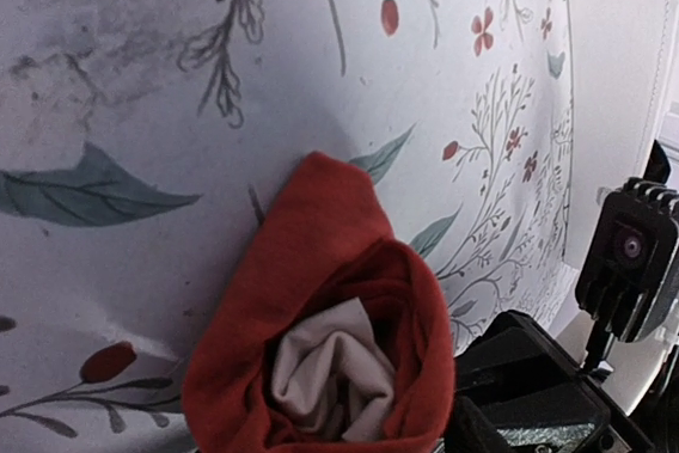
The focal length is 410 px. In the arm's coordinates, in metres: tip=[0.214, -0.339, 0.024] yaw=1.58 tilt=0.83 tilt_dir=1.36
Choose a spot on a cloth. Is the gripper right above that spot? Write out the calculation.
Cloth: at (326, 216)
Going straight down, the gripper lands at: (302, 373)
Error right in the image: about 0.005 m
Error up in the image: about 0.054 m
Image right, in the arm's axes = (cos(yaw), sin(yaw)) = (cos(1.58), sin(1.58)) = (-0.009, 1.000)
Image up, in the arm's axes = (-sin(yaw), cos(yaw)) = (-1.000, -0.009)
Move = error right * image right + error up * image up = 0.005 * (-0.009, 1.000) + 0.054 * (-1.000, -0.009) = (-0.054, 0.005) m
New position = tip + move = (0.214, -0.339) + (-0.054, 0.005) = (0.160, -0.334) m
Length of the move = sqrt((-0.054)^2 + 0.005^2) = 0.054 m
Lined up (within 0.02 m)? 0.054 >= 0.02, so no
